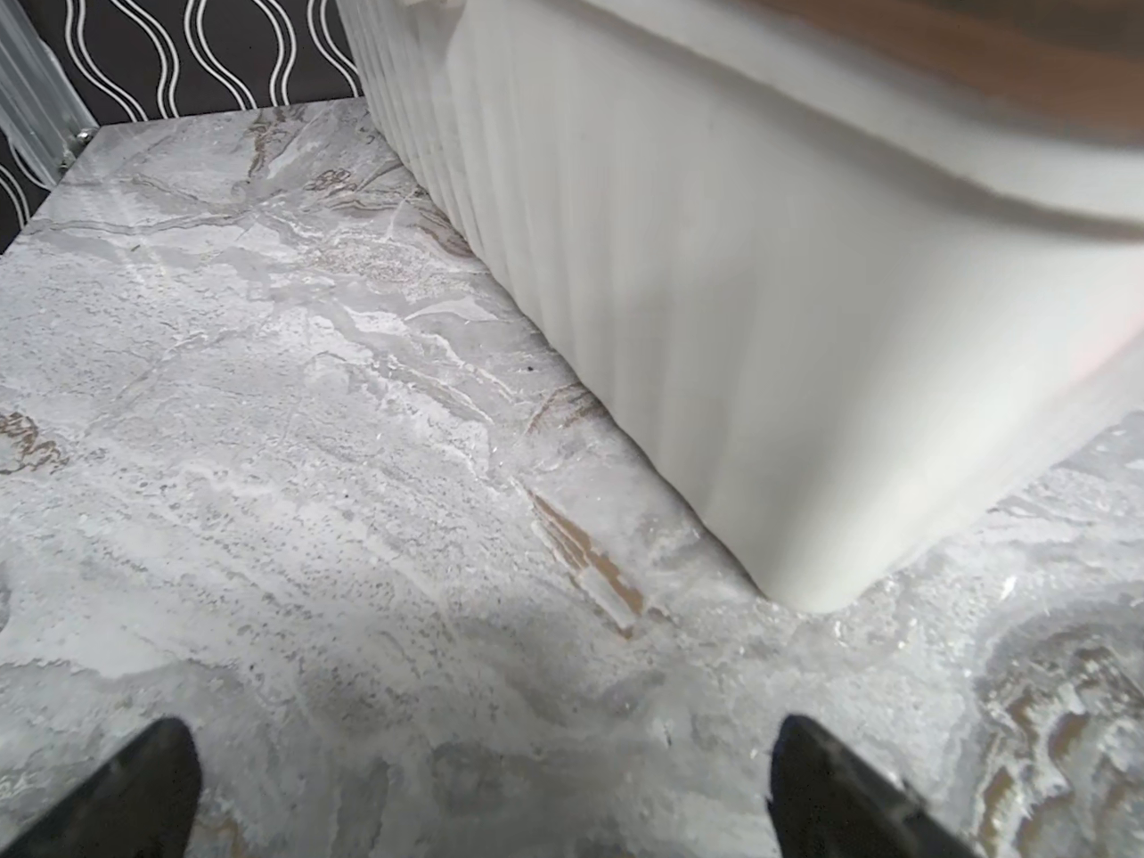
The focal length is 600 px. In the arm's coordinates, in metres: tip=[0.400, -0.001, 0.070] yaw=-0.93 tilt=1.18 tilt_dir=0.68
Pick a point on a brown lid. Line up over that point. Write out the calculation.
Brown lid: at (1053, 31)
Spot straight below the gripper: (512, 825)
Gap right in the picture ≈ 0.059 m
Gap up in the picture ≈ 0.035 m
Picture right, in the arm's axes = (cos(yaw), sin(yaw)) = (cos(-0.93), sin(-0.93)) = (0.598, -0.802)
Picture up, in the arm's axes = (-sin(yaw), cos(yaw)) = (0.802, 0.598)
Move = gap right · picture right + gap up · picture up = 0.059 · (0.598, -0.802) + 0.035 · (0.802, 0.598) = (0.063, -0.026) m
New position = tip + move = (0.400, -0.001) + (0.063, -0.026) = (0.463, -0.027) m
Distance to move = √(0.063² + (-0.026)²) = 0.068 m
Lined up to begin with (within 0.02 m)? 0.068 ≥ 0.02, so no
